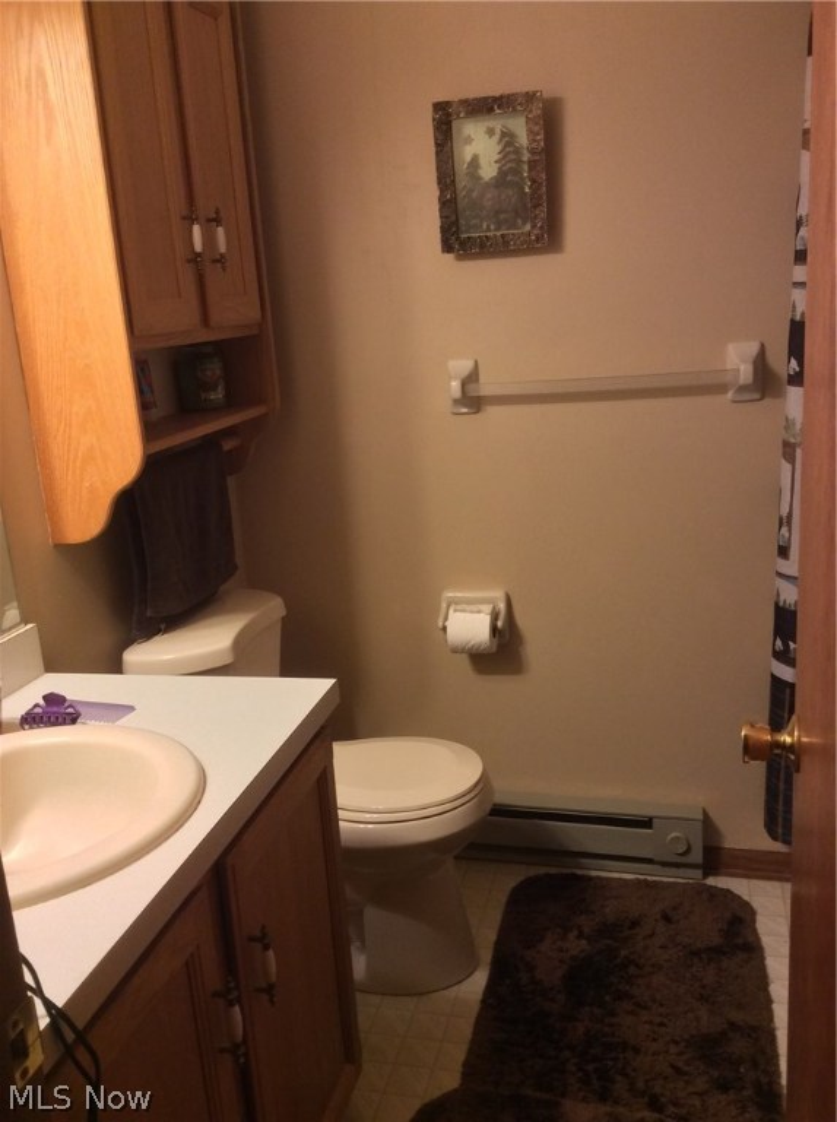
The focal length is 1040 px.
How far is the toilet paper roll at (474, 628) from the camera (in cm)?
246.4
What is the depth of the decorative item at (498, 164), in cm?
223.5
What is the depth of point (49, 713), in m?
1.600
